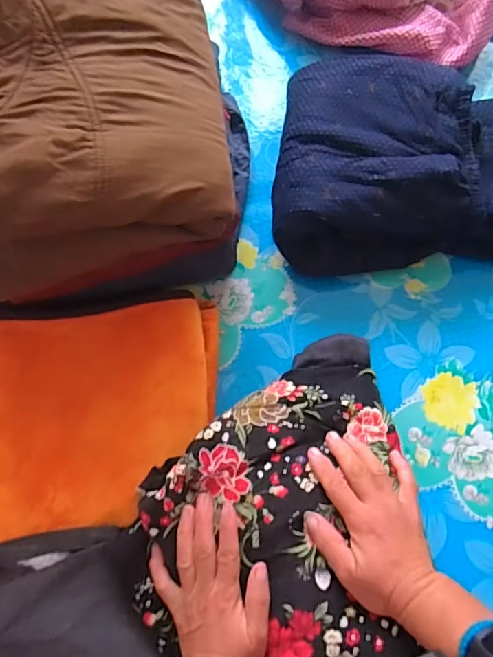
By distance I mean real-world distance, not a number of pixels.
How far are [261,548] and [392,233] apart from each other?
0.388 metres

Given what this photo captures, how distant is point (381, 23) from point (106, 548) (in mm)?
793

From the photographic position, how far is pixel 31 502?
509mm

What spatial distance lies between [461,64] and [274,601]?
0.764 metres

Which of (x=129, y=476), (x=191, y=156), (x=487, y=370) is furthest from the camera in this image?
(x=487, y=370)

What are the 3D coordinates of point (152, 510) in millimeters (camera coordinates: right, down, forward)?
(-88, 171, 467)

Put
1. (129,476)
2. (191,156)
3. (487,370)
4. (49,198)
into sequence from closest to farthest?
(49,198)
(191,156)
(129,476)
(487,370)

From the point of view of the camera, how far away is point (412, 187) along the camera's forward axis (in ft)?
1.836

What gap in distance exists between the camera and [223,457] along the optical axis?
481 millimetres

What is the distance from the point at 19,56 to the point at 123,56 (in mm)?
90

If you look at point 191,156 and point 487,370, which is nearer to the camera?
point 191,156

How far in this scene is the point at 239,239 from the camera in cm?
66.5

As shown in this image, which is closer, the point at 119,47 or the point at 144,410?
the point at 119,47

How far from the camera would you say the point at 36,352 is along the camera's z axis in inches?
22.45

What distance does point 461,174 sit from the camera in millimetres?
569

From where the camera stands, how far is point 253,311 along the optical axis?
63.8 centimetres

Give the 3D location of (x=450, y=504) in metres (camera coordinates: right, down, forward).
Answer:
(0.233, 0.202, 0.567)

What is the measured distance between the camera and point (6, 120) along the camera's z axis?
41.2cm

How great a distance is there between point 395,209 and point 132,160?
314 millimetres

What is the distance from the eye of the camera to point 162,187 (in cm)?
43.5

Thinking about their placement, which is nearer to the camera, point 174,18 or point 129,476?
point 174,18

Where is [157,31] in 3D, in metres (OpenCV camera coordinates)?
(-0.084, -0.282, 0.462)

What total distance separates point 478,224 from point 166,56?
408 mm
